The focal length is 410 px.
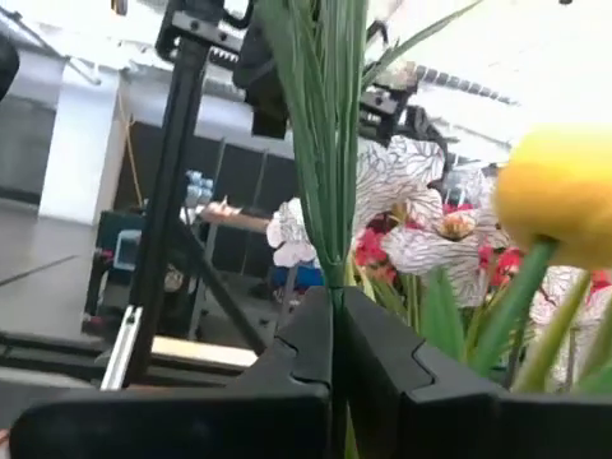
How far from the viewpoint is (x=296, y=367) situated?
0.063 meters

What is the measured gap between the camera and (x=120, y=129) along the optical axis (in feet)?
15.838

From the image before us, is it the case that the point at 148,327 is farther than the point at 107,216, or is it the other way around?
the point at 107,216

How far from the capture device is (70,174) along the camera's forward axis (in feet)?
15.615

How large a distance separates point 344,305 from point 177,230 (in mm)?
484

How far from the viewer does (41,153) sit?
15.464ft

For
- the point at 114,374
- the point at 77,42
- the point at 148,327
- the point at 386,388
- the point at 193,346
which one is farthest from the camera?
the point at 77,42

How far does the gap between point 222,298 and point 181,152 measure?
0.673 ft

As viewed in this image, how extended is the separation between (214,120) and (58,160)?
1.917 metres

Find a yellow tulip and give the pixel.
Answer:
(593, 188)

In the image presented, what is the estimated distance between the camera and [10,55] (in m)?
0.491

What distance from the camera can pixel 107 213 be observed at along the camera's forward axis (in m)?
2.368

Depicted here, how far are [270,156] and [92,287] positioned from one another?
8.985 ft

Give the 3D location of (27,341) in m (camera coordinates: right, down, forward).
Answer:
(-0.393, 0.157, 0.564)

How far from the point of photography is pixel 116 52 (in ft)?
15.385

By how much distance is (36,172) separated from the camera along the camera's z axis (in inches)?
185.45

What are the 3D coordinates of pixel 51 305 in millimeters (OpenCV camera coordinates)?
(-1821, 543, 2877)

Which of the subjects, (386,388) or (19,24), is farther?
(19,24)
